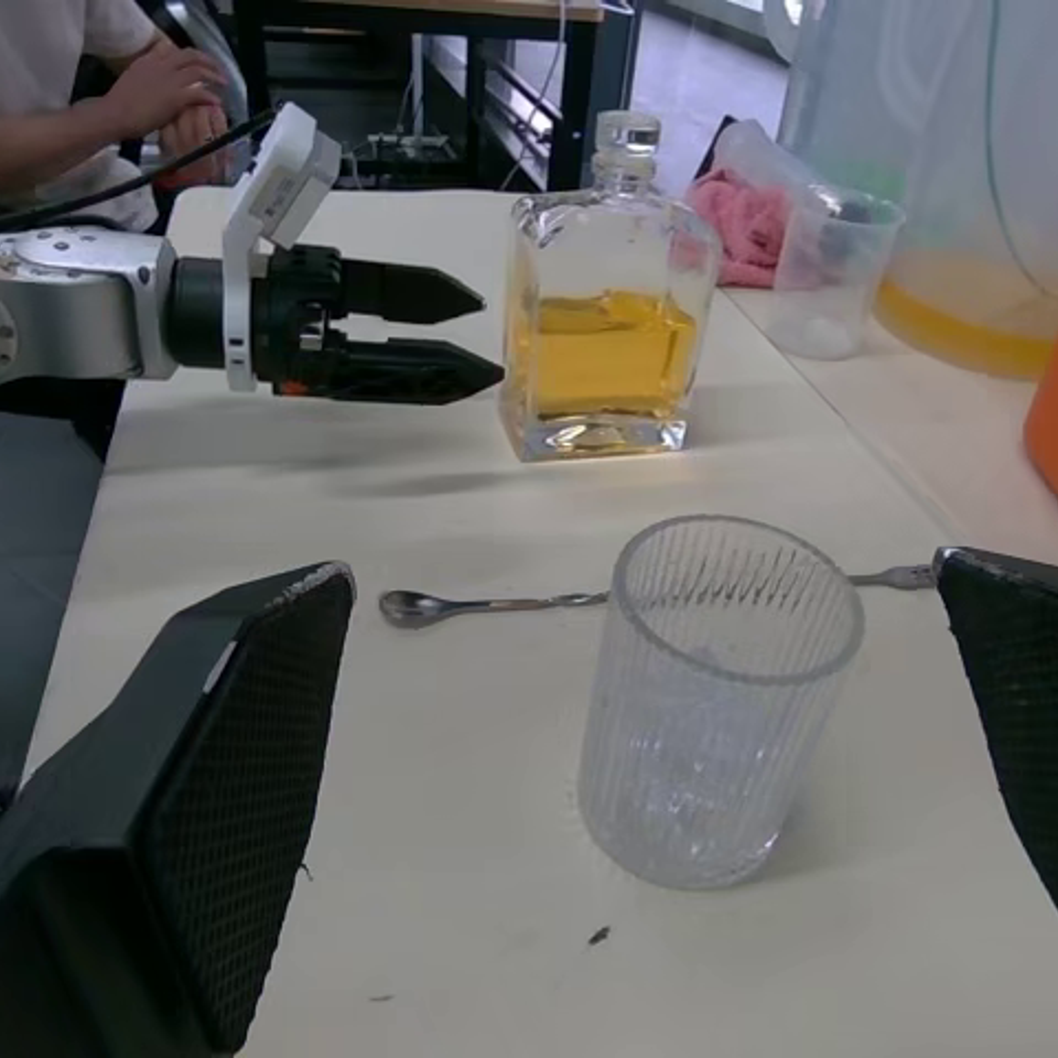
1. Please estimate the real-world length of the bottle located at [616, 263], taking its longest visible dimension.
16.2 cm
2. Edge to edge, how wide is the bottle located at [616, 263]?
9.6 cm
